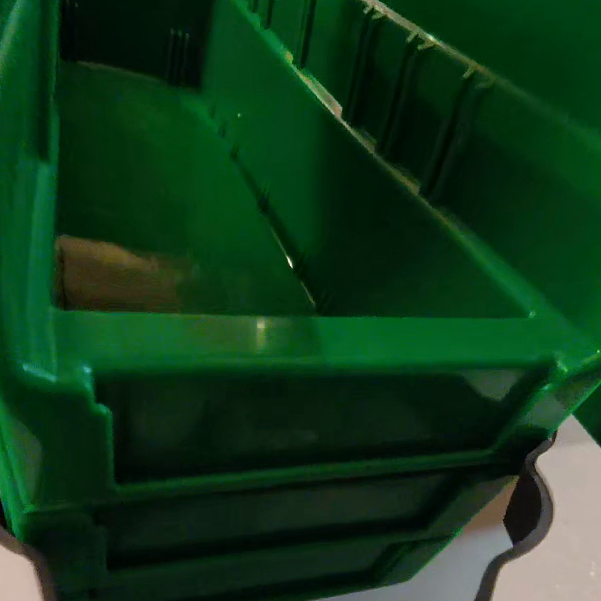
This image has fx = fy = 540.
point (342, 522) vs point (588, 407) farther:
point (588, 407)
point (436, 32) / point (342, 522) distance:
11.1cm
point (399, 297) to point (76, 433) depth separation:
7.8cm
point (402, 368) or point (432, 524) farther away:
point (432, 524)
